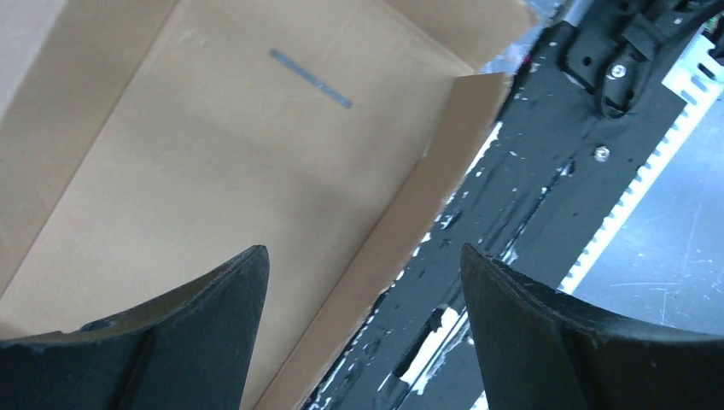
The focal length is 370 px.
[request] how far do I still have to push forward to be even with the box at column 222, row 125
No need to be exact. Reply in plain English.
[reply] The box is 11 centimetres ahead.
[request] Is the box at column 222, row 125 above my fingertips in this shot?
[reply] Yes.
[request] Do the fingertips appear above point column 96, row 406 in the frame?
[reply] Yes.
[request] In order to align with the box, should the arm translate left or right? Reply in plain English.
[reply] Confirmed: left.
